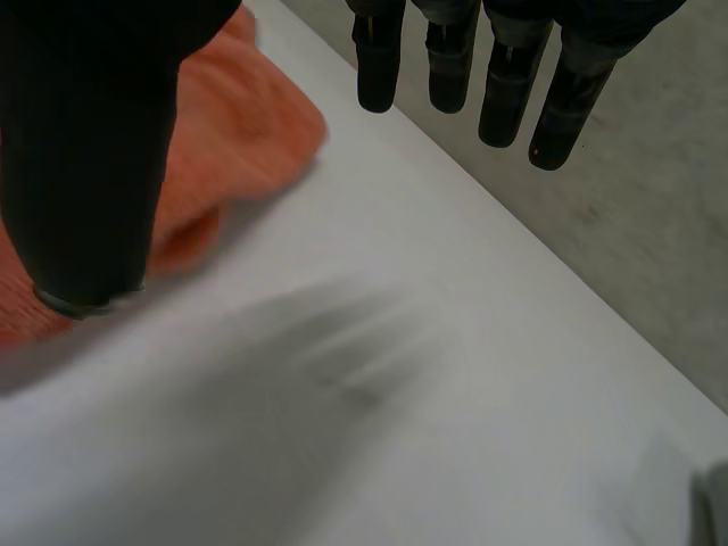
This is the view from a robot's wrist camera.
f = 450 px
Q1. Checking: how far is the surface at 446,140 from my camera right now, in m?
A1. 0.721 m

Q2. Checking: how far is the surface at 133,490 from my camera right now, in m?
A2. 0.158 m

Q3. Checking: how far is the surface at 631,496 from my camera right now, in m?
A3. 0.315 m

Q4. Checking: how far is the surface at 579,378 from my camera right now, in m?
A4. 0.402 m

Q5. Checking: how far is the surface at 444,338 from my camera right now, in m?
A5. 0.329 m

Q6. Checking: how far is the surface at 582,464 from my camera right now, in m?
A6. 0.310 m

